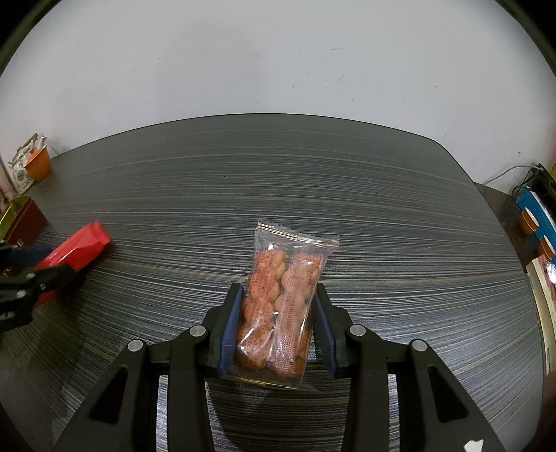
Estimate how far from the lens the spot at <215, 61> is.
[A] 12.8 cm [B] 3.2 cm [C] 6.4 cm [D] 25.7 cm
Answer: D
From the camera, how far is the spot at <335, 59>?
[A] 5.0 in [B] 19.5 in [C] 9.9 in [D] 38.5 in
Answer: C
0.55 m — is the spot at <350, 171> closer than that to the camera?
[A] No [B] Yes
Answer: B
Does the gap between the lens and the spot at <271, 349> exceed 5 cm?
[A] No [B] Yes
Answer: B
